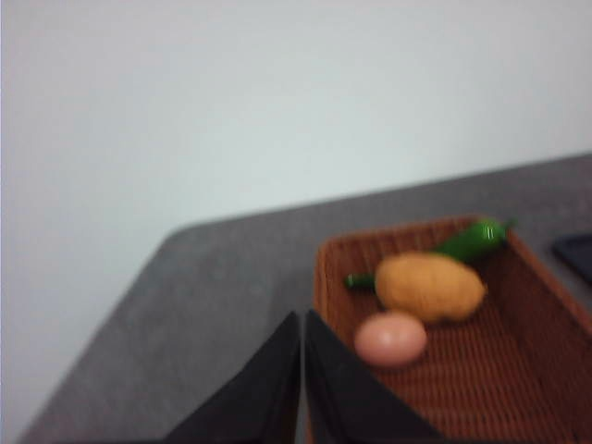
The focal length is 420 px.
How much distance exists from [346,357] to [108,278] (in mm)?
804

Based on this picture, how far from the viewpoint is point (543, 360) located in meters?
0.315

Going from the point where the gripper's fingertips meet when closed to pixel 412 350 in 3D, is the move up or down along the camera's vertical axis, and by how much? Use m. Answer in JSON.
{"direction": "down", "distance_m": 0.071}

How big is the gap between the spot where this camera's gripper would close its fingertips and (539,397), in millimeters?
263

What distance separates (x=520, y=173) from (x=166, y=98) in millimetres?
597

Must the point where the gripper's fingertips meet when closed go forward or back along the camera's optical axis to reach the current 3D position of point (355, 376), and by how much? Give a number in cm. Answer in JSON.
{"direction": "back", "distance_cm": 3.8}

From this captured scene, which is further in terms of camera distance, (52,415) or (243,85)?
(243,85)

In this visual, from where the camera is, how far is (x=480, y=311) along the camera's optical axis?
39.4cm

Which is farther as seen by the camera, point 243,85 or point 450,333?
point 243,85

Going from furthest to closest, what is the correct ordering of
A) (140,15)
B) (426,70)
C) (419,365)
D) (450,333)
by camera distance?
(426,70) > (140,15) > (450,333) > (419,365)

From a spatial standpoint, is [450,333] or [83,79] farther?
[83,79]

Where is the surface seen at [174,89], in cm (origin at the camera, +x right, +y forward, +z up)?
(-20.5, 67.3, 21.3)

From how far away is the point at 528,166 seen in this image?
28.79 inches

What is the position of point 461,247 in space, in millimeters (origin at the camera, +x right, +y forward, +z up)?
(155, 413, -25)

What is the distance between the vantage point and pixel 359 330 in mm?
351

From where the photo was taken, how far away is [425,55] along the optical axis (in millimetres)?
664

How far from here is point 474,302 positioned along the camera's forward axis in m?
0.362

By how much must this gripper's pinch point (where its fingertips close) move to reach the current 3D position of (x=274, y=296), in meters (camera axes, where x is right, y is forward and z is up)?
(-0.035, 0.381, -0.059)

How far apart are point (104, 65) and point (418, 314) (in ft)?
1.951

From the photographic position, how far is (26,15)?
0.618 metres

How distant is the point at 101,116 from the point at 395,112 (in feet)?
1.576

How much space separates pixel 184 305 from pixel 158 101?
13.71 inches

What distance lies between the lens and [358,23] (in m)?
0.643

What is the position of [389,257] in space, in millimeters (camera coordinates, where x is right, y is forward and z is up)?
(97, 469, -39)

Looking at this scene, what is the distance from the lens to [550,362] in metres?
0.306

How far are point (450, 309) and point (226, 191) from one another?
484 millimetres

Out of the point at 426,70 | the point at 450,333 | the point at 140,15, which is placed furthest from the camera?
the point at 426,70
